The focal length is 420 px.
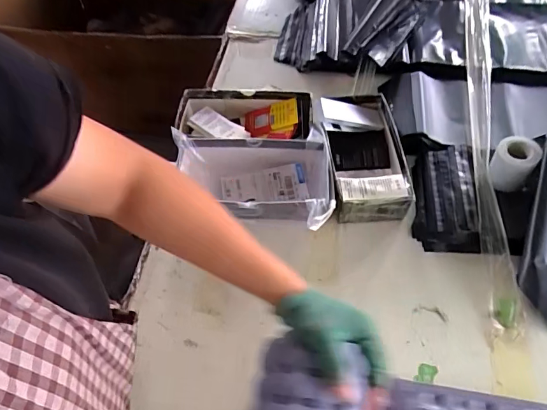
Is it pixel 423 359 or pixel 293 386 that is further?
pixel 423 359

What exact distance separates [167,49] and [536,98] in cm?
91.4

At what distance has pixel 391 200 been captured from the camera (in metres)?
0.575

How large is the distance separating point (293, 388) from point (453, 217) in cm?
34.4

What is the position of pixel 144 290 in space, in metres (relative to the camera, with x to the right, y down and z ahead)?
(-0.175, 0.116, 0.564)

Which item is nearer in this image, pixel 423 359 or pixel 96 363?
pixel 96 363

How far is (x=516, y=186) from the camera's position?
590 mm

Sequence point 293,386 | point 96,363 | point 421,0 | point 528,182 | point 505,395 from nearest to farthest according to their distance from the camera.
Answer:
point 96,363, point 293,386, point 505,395, point 528,182, point 421,0

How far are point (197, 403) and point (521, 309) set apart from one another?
417mm

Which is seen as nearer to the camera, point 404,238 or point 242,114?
point 404,238

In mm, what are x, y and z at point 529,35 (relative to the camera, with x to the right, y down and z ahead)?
(443, -294, 737)

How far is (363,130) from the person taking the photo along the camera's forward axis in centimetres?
65.9

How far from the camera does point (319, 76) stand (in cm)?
79.4

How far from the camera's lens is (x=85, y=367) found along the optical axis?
30.0cm

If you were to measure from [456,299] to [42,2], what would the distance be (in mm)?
1332

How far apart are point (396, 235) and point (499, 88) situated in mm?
324

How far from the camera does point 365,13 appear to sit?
81.3 centimetres

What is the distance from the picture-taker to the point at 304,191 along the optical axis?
0.649 metres

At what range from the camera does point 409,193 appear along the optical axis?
22.97 inches

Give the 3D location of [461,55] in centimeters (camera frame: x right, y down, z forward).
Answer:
(33.0, -26.2, 74.4)

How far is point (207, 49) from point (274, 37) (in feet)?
1.077

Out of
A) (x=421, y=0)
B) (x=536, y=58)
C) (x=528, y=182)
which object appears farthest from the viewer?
(x=421, y=0)

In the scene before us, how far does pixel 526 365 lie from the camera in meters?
0.500
